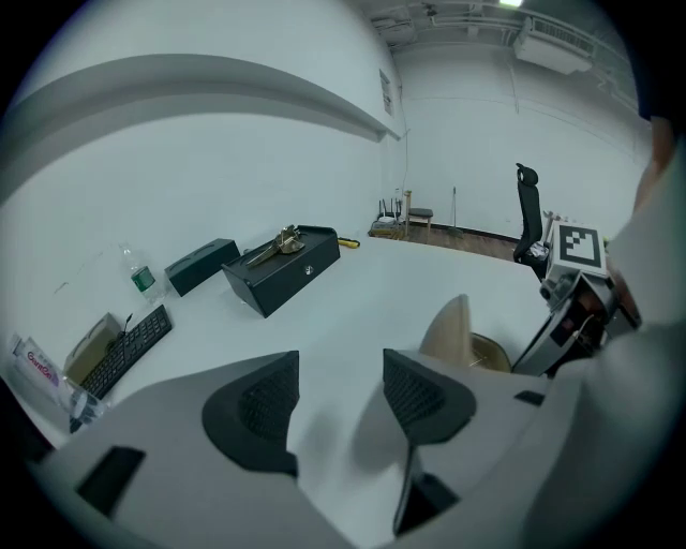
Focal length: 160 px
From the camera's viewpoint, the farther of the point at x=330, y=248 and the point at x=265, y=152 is the point at x=265, y=152.
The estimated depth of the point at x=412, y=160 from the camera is 1997 mm.
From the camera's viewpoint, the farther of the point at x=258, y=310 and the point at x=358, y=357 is the point at x=258, y=310.
